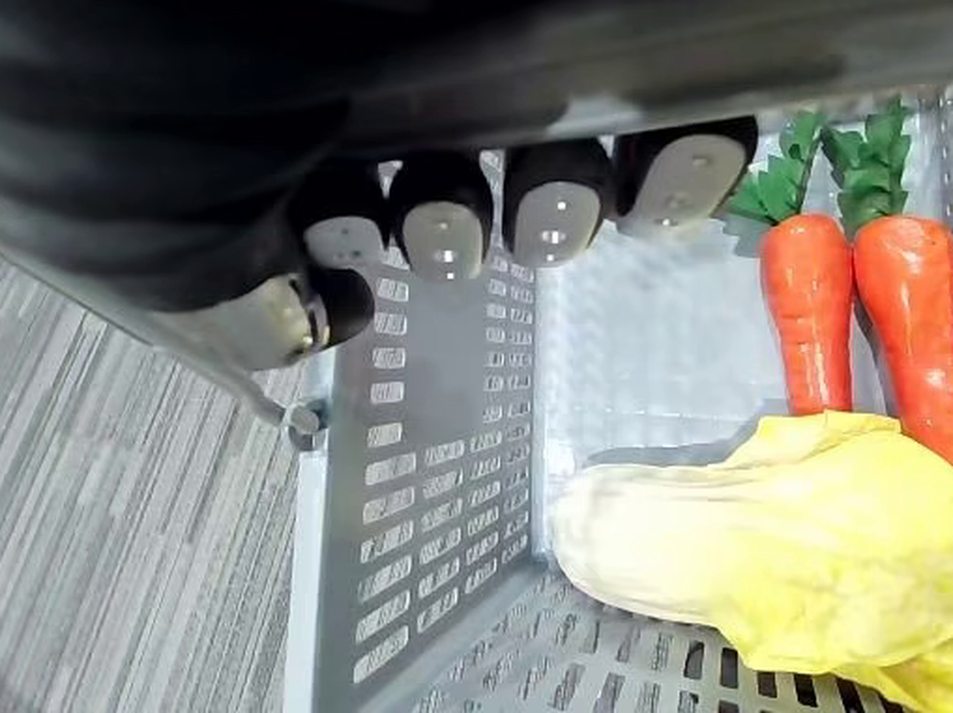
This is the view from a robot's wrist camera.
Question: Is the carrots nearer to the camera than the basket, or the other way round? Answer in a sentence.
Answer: Of the carrots and the basket, the one nearer the lens is the basket.

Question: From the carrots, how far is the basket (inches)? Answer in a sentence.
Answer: A string stretched from the carrots to the basket would measure 7.9 inches.

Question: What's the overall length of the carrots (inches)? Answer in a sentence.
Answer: Measured along its longest side, the carrots is about 4.0 inches.

